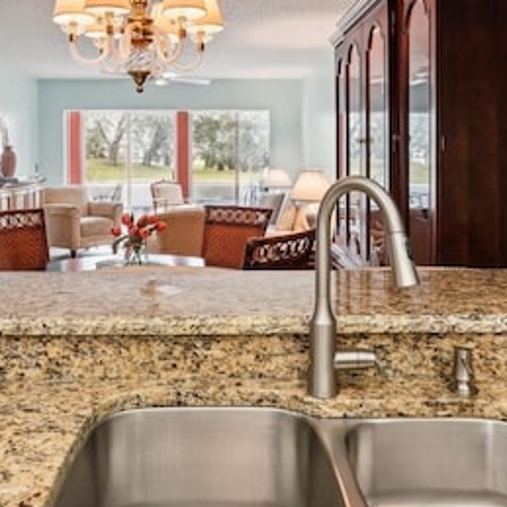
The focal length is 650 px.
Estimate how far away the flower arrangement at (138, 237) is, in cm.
346.6
